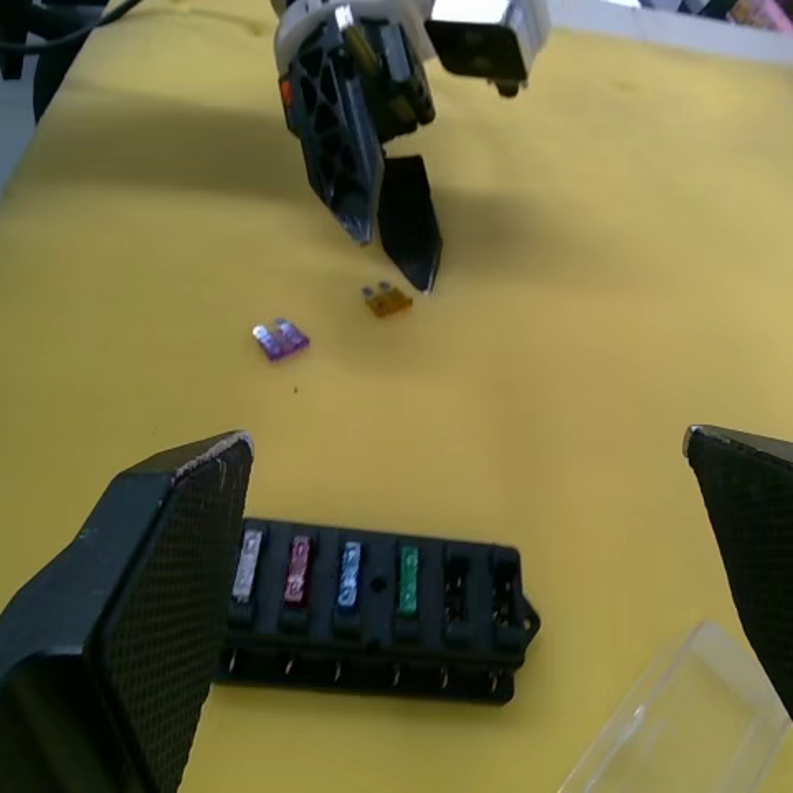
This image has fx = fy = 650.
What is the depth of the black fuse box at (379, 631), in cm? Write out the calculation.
Real size ~ 4.7 cm
Endpoints: (375, 692), (388, 534)
Size in pixels = sqrt((388 - 375)**2 + (692 - 534)**2) = 159 px
Depth = focal length * real size / size in pixels = 650 * 4.7 / 159 = 19.2 cm
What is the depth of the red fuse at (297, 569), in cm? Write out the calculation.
Real size ~ 2.1 cm
Endpoints: (294, 605), (301, 536)
Size in pixels = sqrt((301 - 294)**2 + (605 - 536)**2) = 69 px
Depth = focal length * real size / size in pixels = 650 * 2.1 / 69 = 19.8 cm
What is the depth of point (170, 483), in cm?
7.2
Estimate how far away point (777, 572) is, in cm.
7.9
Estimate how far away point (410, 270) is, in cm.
30.0
